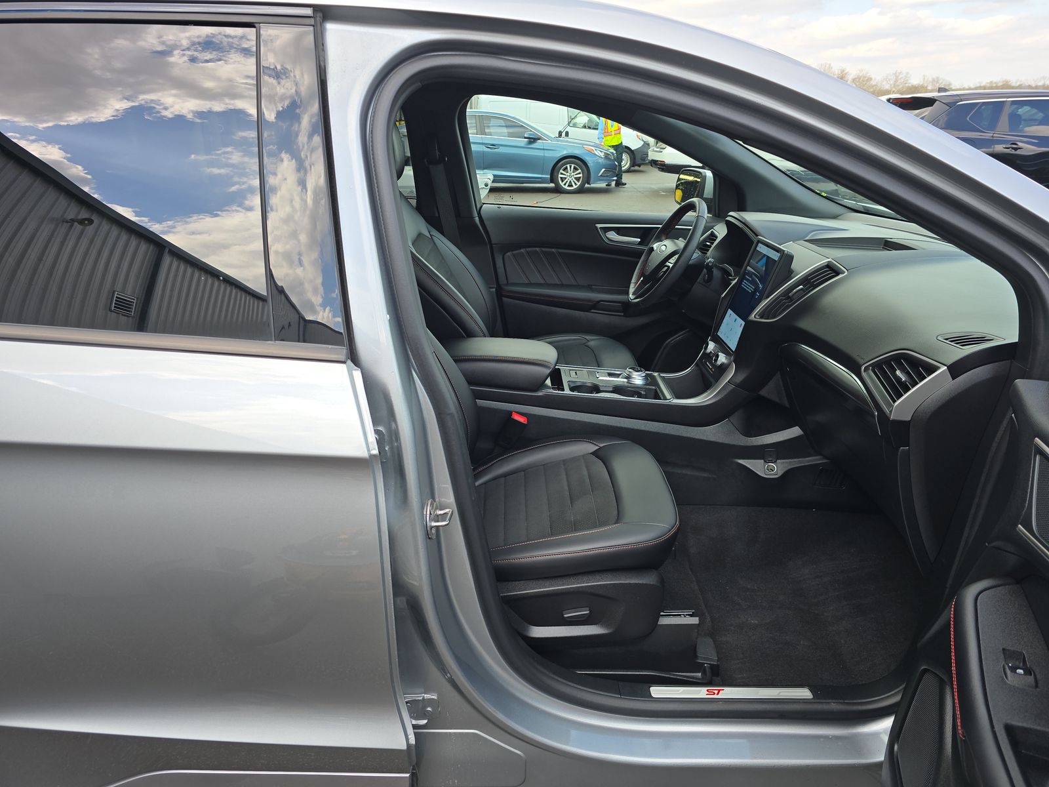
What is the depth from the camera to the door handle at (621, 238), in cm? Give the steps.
Edge pixels: (604, 234), (638, 244)
Physical size parallel to the image plane ~ 12.7 cm
Size in pixels = sqrt((638 - 604)**2 + (244 - 234)**2) = 35 px
Focal length ~ 700 px
Distance from the camera = focal length * physical size / size in pixels = 700 * 12.7 / 35 = 254.0 cm
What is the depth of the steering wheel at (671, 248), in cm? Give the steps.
Edge pixels: (702, 199), (637, 304)
Physical size parallel to the image plane ~ 38.2 cm
Size in pixels = sqrt((702 - 637)**2 + (304 - 199)**2) = 123 px
Distance from the camera = focal length * physical size / size in pixels = 700 * 38.2 / 123 = 217.4 cm
